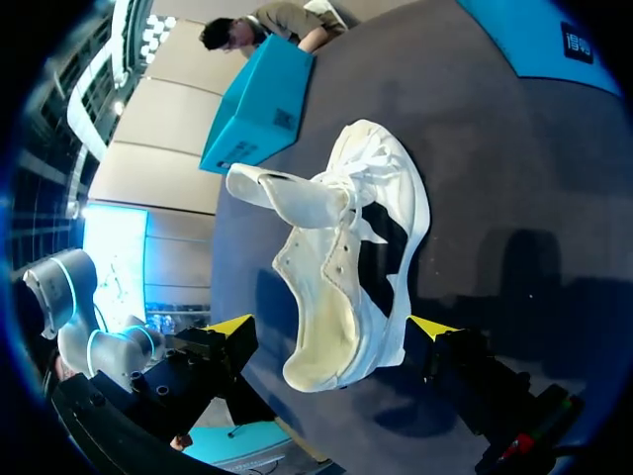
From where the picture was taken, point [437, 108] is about 189 mm away.
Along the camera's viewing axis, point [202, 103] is 1560 mm out.
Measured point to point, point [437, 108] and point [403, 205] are 144 mm apart.
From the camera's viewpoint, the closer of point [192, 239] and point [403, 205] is point [403, 205].
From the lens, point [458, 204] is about 177 mm away.
